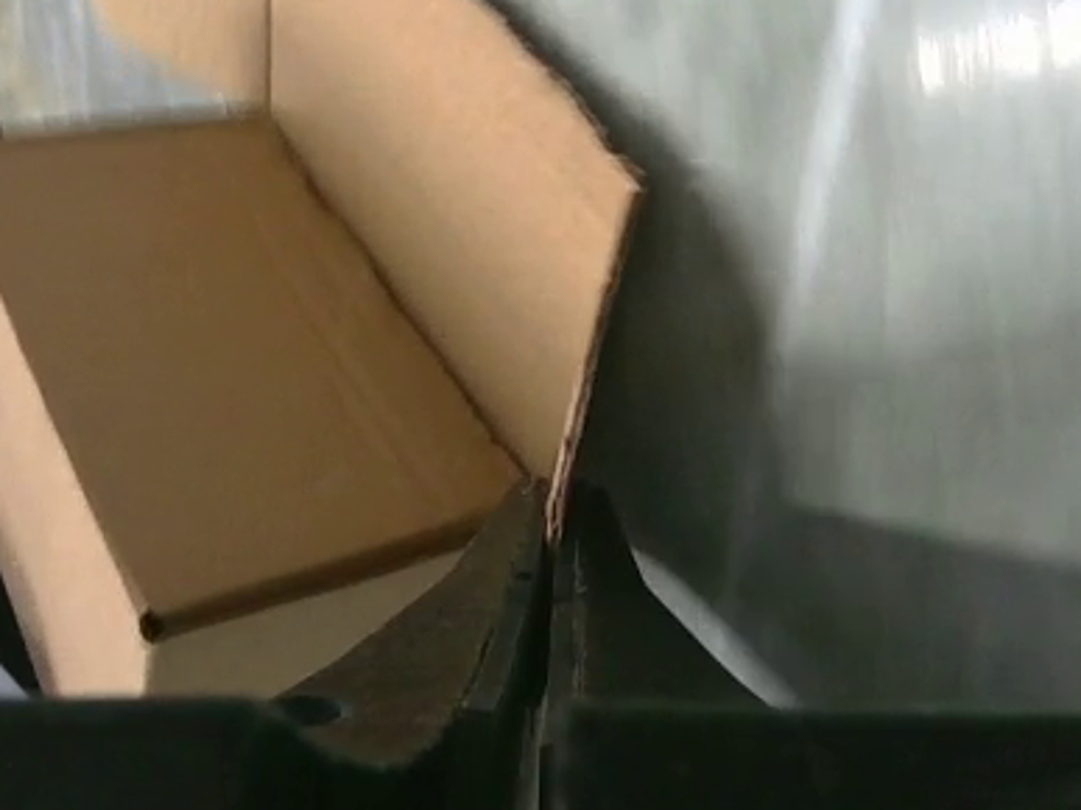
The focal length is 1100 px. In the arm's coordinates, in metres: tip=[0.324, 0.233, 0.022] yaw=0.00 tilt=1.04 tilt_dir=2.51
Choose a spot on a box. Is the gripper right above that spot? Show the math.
Box: at (275, 339)
Going straight down, the gripper lands at: (608, 497)
Gap right in the picture ≈ -0.042 m
Gap up in the picture ≈ 0.018 m
Picture right, in the arm's axes = (cos(yaw), sin(yaw)) = (cos(0.00), sin(0.00)) = (1.000, 0.000)
Picture up, in the arm's axes = (-sin(yaw), cos(yaw)) = (0.000, 1.000)
Move = gap right × picture right + gap up × picture up = -0.042 × (1.000, 0.000) + 0.018 × (0.000, 1.000) = (-0.042, 0.018) m
Target = tip + move = (0.324, 0.233) + (-0.042, 0.018) = (0.282, 0.251) m
Distance to move = √((-0.042)² + 0.018²) = 0.046 m
Lined up (within 0.02 m)? 0.046 ≥ 0.02, so no
